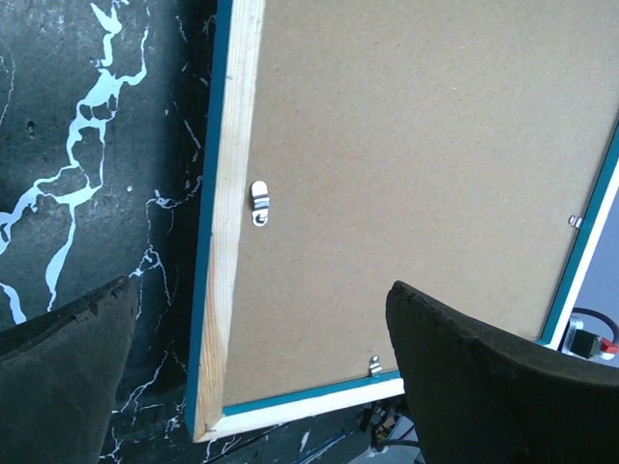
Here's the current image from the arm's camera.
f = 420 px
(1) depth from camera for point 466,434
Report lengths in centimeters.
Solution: 9.3 centimeters
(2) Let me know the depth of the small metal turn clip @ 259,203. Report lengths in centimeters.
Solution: 20.5 centimeters
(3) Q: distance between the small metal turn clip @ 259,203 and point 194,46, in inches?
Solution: 3.1 inches
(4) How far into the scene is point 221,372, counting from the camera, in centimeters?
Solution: 22.5 centimeters
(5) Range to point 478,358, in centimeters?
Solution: 8.9 centimeters
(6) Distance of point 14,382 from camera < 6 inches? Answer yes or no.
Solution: Yes
